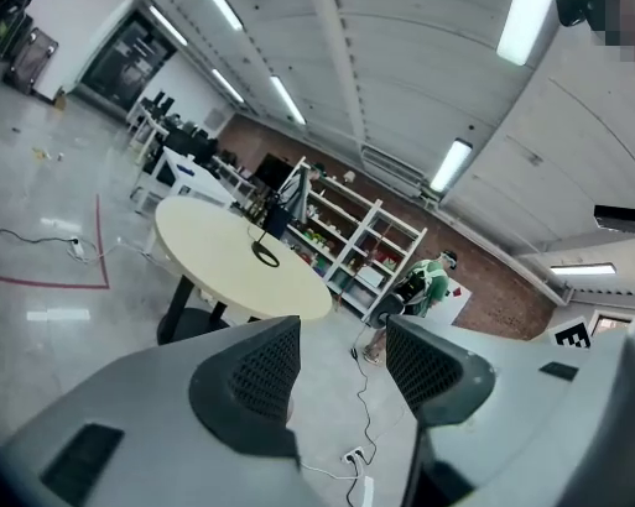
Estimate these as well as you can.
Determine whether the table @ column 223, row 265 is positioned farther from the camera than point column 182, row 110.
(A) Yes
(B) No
(B)

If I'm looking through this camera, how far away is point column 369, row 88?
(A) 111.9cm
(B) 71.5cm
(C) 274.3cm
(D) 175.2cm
(D)

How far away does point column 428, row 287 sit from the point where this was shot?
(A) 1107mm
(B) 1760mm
(B)

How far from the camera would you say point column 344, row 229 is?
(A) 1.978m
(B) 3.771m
(B)

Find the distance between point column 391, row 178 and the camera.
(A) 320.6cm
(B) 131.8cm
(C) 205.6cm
(A)

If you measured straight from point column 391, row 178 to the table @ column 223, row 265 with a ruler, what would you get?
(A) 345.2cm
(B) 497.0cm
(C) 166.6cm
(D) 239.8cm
(A)

